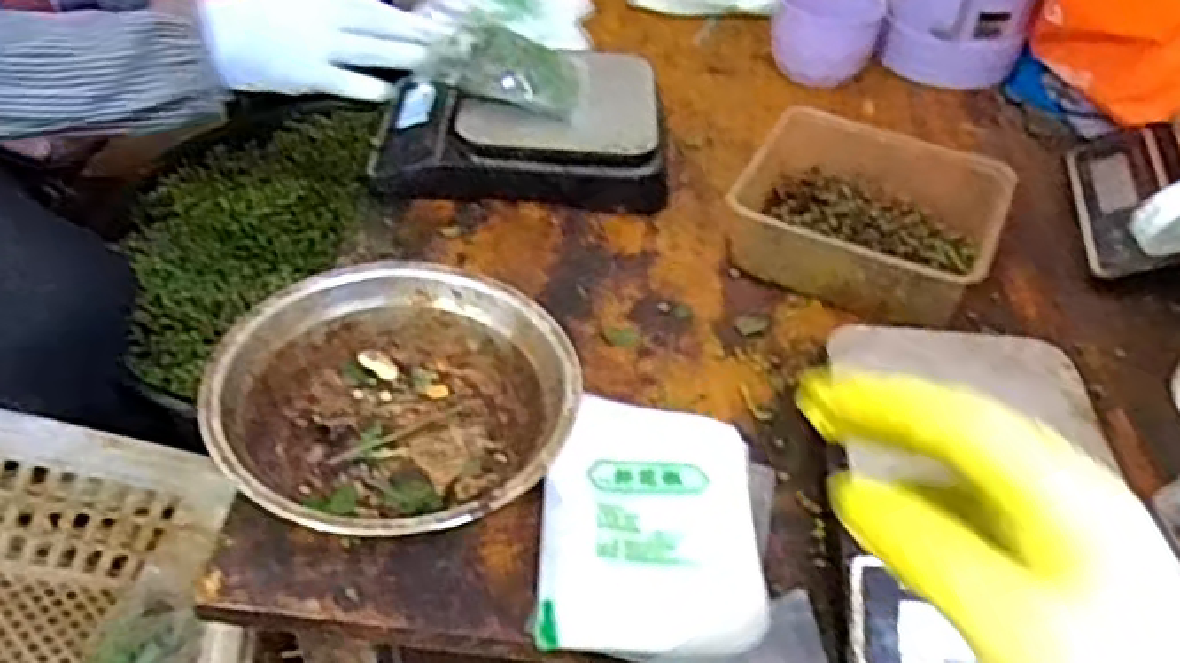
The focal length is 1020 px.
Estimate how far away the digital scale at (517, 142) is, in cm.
76.6
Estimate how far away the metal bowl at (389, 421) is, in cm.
55.2
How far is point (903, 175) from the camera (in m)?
0.680
